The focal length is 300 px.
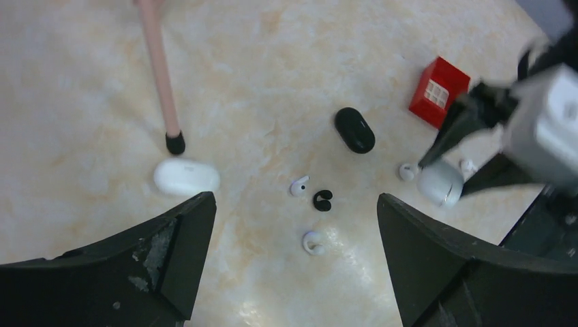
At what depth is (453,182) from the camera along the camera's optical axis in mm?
304

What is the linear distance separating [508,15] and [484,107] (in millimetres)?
528

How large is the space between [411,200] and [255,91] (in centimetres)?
25.3

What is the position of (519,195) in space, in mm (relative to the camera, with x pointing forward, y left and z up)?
(450, -348, -49)

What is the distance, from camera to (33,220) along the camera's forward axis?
10.94 inches

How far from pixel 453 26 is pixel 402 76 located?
186 mm

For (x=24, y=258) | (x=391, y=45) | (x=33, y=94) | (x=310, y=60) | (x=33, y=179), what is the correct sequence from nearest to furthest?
(x=24, y=258)
(x=33, y=179)
(x=33, y=94)
(x=310, y=60)
(x=391, y=45)

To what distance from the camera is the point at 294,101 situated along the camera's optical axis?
397 mm

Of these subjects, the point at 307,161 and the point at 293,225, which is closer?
the point at 293,225

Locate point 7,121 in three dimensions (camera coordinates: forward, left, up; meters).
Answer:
(0.299, 0.294, 0.043)

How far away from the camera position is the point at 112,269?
6.7 cm

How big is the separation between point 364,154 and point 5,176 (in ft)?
1.296

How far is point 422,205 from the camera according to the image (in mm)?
398

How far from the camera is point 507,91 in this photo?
0.225 metres

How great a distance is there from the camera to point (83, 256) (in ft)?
0.231

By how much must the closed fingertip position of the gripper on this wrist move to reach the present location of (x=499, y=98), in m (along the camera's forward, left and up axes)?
(0.075, -0.158, 0.069)

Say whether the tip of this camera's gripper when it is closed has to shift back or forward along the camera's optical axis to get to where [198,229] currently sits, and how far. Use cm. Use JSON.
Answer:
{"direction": "back", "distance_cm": 2.4}

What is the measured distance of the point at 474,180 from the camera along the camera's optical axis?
297 millimetres

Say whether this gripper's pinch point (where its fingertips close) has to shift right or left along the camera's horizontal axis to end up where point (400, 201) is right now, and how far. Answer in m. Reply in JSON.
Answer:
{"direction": "right", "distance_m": 0.047}

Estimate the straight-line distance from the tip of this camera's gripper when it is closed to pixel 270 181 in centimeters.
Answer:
20.5

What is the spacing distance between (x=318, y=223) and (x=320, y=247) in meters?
0.031

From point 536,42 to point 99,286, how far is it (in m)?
0.806

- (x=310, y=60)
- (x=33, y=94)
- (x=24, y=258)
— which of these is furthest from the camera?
(x=310, y=60)

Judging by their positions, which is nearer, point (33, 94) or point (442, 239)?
point (442, 239)

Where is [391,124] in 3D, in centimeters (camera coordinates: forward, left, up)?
(42.9, -14.3, 5.7)

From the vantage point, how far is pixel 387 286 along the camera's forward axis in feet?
1.143

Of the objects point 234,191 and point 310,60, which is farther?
point 310,60
